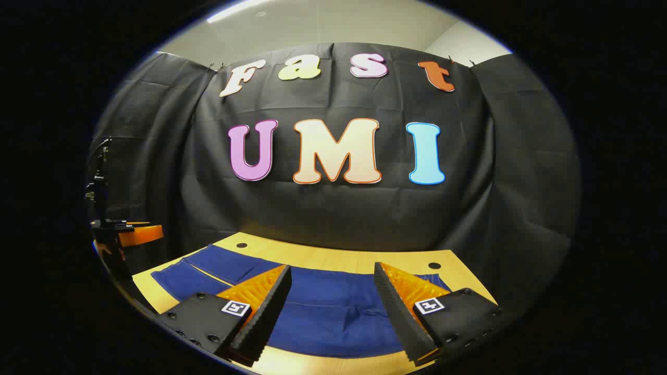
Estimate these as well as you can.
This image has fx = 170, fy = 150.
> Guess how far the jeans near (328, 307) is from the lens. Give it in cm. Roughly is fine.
about 31 centimetres
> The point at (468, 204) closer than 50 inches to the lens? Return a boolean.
true
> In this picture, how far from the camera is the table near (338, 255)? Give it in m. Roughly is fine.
about 0.59 metres
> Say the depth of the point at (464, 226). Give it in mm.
about 536 millimetres
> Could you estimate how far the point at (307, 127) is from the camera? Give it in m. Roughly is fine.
about 0.58 metres
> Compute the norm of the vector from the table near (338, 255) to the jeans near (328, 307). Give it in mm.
about 281 millimetres
